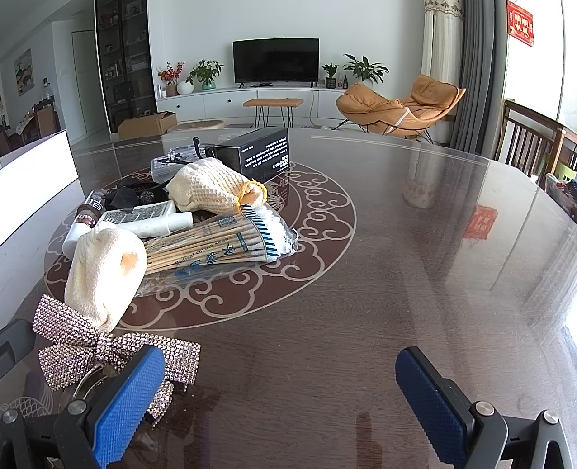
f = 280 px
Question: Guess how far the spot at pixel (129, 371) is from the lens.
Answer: 74 millimeters

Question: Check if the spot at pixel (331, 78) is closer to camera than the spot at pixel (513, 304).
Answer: no

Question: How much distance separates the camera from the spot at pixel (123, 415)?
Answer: 60 millimeters

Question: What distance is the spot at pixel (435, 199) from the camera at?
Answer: 315 millimeters

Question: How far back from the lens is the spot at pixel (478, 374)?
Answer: 128 millimeters

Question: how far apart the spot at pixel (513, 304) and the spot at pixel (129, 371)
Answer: 265 millimeters

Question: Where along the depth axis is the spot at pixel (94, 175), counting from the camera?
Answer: 414 millimeters

